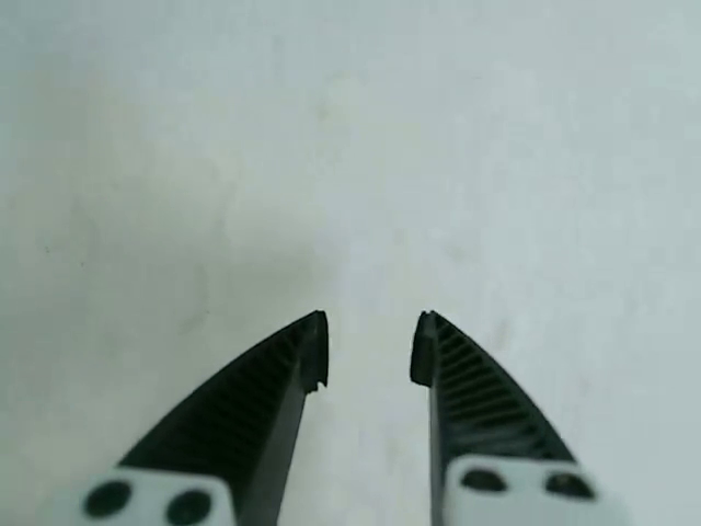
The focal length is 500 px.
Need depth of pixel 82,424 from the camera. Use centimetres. Approximately 17.5 cm.
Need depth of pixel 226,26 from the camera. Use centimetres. Approximately 19.5 cm.
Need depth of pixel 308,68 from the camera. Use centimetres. Approximately 19.7 cm.
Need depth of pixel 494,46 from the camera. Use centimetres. Approximately 20.3 cm.
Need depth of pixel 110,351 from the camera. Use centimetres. Approximately 17.9 cm.
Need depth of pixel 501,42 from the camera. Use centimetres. Approximately 20.3 cm.
